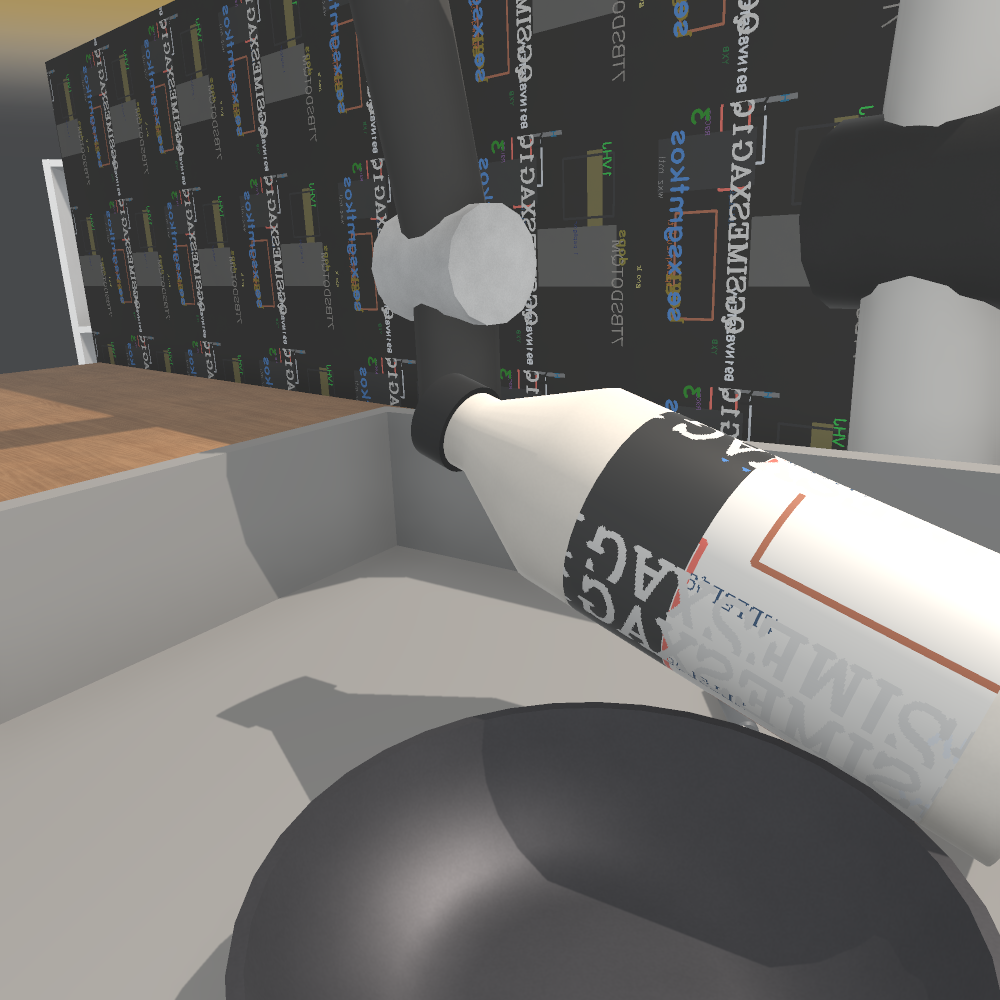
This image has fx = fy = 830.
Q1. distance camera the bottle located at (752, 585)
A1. 0.189 m.

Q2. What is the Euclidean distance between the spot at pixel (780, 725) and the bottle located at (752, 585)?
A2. 0.035 m.

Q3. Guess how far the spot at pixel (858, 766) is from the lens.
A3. 0.183 m.

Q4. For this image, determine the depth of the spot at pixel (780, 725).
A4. 0.195 m.

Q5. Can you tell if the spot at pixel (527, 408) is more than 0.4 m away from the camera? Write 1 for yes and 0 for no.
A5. 0

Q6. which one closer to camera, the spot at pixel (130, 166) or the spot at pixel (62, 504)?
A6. The spot at pixel (62, 504).

